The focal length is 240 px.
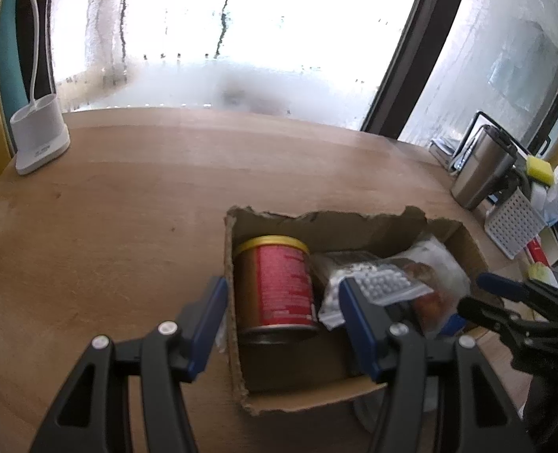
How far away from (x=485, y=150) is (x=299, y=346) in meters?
0.429

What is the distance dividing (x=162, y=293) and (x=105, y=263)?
0.064 m

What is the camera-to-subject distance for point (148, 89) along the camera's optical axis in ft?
1.222

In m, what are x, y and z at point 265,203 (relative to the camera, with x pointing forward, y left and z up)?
(0.267, 0.015, 0.025)

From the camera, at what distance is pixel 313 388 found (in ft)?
0.462

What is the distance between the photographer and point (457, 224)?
22.7 cm

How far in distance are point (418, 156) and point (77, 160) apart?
63.7 centimetres

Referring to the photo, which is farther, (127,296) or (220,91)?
(220,91)

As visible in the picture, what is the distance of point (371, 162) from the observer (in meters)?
0.386

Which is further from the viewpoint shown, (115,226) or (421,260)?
(115,226)

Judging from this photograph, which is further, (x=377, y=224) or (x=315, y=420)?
(x=377, y=224)

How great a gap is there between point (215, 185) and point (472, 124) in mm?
553

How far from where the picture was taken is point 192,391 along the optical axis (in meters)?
0.136

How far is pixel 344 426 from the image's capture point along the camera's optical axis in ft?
0.449

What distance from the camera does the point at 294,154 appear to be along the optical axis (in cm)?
34.5

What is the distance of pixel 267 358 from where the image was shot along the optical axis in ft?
0.534

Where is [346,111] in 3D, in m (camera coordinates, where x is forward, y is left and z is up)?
(0.493, -0.152, 0.259)
